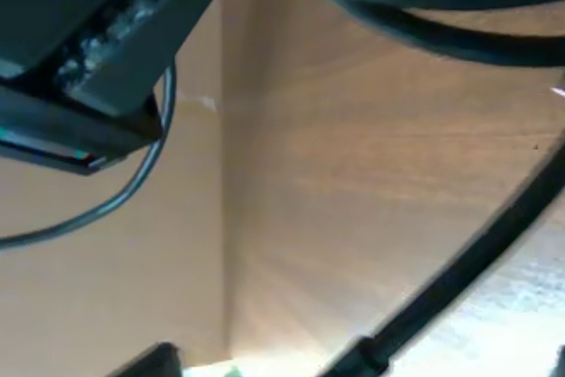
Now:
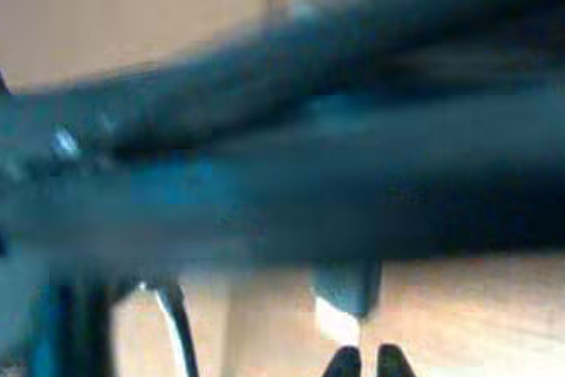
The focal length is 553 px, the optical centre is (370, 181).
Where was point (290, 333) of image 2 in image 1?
[289, 199]
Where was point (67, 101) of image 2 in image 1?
moved
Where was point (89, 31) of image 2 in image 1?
out of view
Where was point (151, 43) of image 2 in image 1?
out of view
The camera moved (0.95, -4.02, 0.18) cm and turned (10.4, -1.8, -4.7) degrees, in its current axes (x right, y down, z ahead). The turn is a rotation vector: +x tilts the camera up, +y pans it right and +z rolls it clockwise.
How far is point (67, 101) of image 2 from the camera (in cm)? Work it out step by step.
In image 1: it moved, so can't triangulate
Depth ≈ 7.1 cm
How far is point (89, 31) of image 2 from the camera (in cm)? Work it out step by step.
In image 1: out of view, so can't triangulate
Depth ≈ 79.3 cm
